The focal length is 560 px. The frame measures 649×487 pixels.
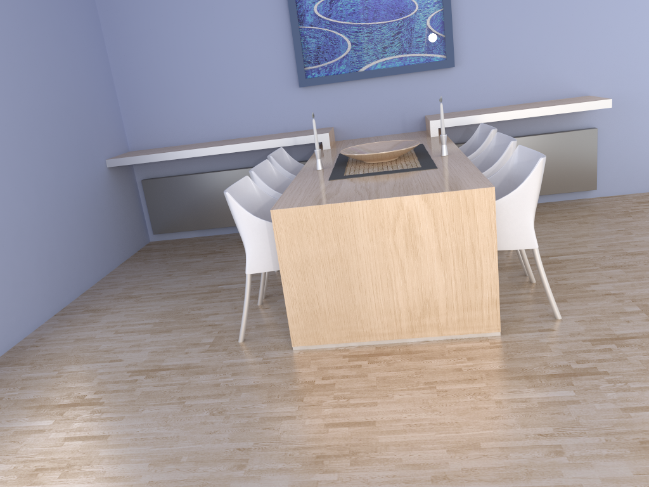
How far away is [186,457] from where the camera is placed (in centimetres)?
208

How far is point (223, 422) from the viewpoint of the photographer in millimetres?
2266

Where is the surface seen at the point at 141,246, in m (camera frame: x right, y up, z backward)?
(-1.64, -0.03, -5.03)

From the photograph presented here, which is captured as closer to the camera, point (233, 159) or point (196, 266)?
point (196, 266)

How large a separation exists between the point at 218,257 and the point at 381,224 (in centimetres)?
222

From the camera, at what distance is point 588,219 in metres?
4.18

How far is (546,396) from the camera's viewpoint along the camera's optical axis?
2.15 meters

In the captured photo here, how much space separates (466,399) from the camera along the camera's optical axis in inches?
86.6

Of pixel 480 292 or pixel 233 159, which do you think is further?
pixel 233 159

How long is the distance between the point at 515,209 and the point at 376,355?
3.08ft

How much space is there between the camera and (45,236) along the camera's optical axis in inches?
145

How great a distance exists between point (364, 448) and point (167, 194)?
355cm

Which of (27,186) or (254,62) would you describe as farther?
(254,62)

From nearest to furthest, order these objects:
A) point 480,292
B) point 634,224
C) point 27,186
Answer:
point 480,292 → point 27,186 → point 634,224

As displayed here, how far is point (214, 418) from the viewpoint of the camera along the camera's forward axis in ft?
7.53

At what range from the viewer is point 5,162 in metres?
3.36

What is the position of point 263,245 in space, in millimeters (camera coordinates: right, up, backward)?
(-304, -11, -2794)

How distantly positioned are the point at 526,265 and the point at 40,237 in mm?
3007

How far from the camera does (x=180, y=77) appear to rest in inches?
186

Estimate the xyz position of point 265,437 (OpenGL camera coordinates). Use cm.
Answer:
(-22, -74, -213)

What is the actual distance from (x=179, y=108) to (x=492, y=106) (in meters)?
2.62

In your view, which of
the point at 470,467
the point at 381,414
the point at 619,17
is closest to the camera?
the point at 470,467

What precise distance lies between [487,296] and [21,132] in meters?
2.97
